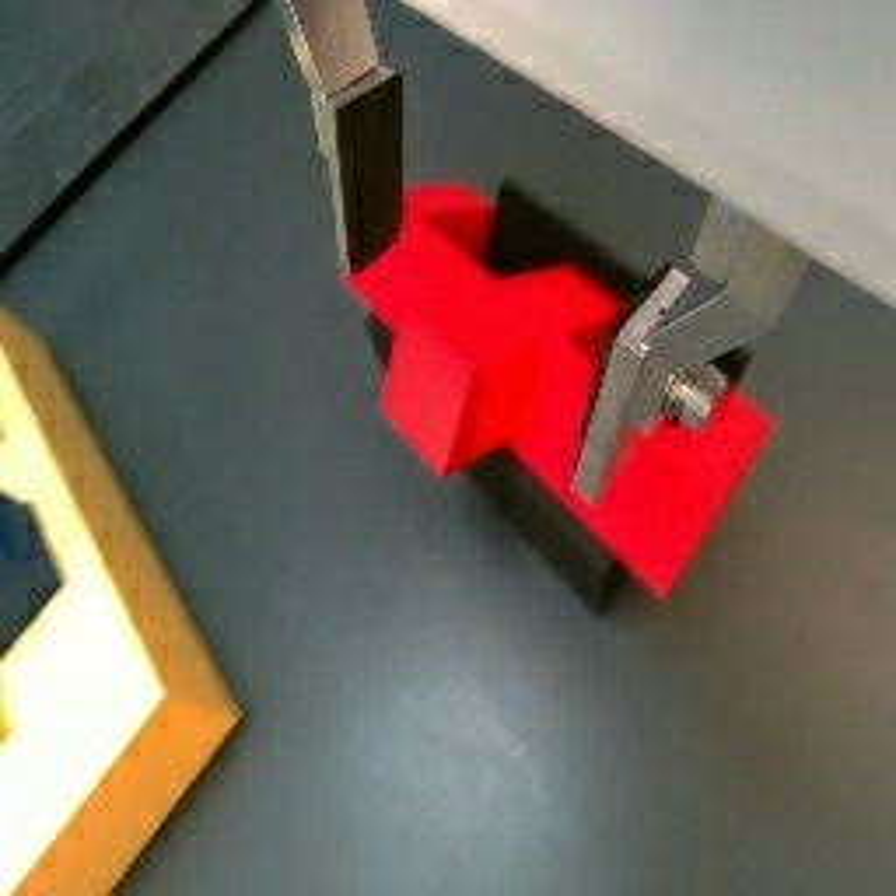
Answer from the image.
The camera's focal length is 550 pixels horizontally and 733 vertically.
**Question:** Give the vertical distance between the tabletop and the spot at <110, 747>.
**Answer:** 2.2 inches

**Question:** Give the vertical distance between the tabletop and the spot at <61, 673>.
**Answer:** 2.1 inches

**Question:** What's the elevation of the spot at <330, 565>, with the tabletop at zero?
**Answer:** 0.0 inches

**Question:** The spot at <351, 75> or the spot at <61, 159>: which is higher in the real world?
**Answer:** The spot at <351, 75>

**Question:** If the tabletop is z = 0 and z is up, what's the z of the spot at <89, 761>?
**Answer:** 2.1 inches

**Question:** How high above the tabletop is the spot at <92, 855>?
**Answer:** 1.2 inches

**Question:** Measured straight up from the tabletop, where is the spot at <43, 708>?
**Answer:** 2.1 inches

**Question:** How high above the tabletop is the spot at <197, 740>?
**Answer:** 0.8 inches

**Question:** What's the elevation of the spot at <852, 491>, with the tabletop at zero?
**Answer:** 0.0 inches

